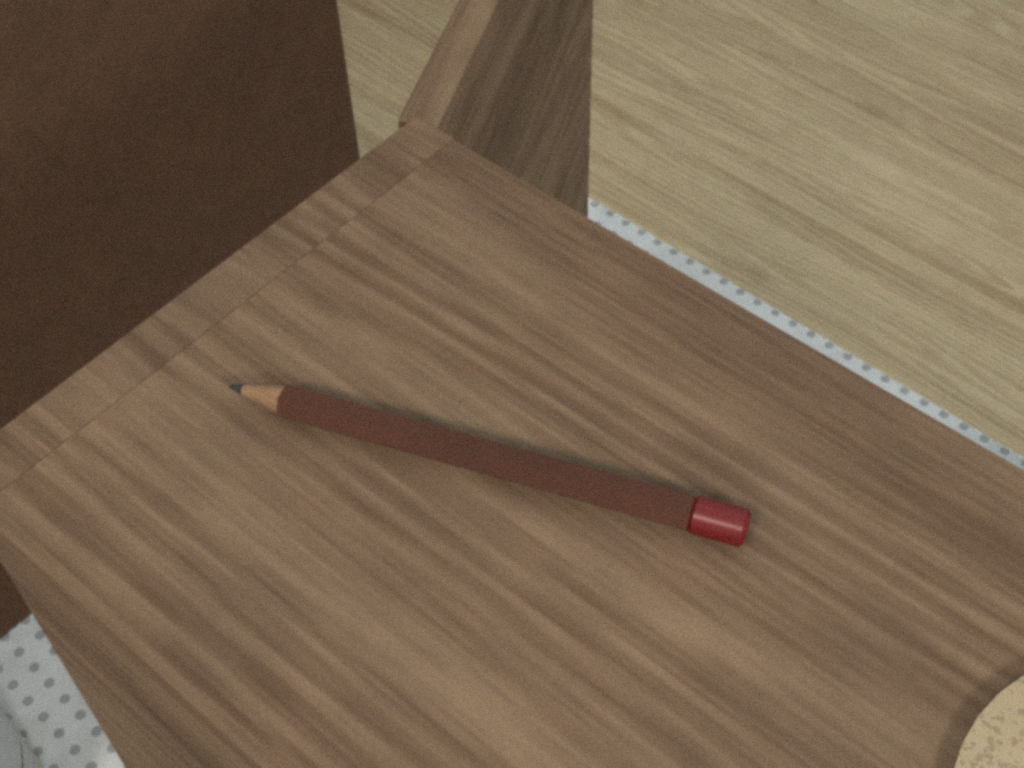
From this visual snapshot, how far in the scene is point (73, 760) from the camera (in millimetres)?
654

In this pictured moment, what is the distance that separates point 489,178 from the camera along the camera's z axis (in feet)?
1.465

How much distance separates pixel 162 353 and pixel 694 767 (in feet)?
0.631

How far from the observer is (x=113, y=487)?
0.375 m

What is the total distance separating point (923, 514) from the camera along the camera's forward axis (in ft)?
1.193

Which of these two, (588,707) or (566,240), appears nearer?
(588,707)

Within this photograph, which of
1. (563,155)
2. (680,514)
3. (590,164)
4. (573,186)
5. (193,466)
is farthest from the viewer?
(590,164)

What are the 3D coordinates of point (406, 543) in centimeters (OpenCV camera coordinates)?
(-2.8, 4.2, 36.2)

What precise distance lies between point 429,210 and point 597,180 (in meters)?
1.416

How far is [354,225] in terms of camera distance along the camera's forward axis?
43.5 centimetres

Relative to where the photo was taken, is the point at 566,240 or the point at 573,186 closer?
the point at 566,240

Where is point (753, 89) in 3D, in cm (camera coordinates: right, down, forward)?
(33.7, -41.1, 193.6)

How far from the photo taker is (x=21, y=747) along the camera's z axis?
59.8 cm

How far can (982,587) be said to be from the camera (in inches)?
13.77

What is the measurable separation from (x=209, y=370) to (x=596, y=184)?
1.463 metres

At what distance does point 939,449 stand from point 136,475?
0.717 feet

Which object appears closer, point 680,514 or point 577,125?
point 680,514

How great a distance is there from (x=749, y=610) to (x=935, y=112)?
1.690 meters

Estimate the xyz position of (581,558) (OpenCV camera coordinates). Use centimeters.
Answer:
(1.8, 4.5, 35.8)

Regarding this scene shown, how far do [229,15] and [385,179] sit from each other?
0.503m

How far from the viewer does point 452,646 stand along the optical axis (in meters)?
0.343

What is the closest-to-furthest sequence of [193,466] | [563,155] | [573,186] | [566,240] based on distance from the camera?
1. [193,466]
2. [566,240]
3. [563,155]
4. [573,186]

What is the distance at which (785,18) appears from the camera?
2032mm
